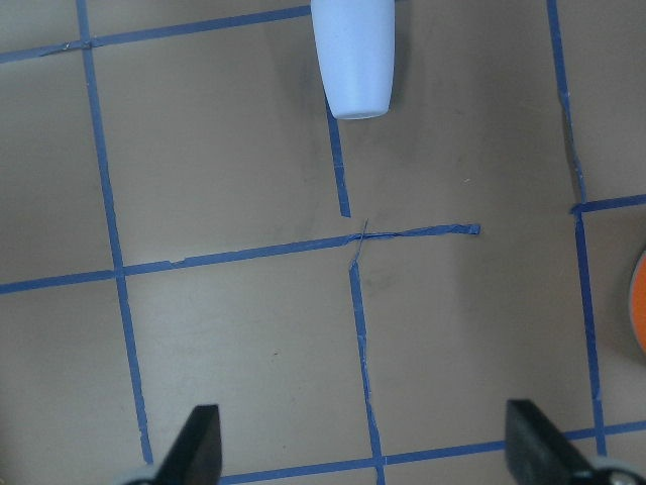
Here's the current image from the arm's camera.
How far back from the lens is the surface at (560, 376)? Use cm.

49.7 centimeters

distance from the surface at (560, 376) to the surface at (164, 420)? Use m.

0.429 meters

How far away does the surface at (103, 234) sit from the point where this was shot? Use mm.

495 millimeters

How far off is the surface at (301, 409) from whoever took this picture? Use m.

0.503 meters

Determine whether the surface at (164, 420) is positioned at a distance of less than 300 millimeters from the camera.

no

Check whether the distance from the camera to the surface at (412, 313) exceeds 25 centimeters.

yes

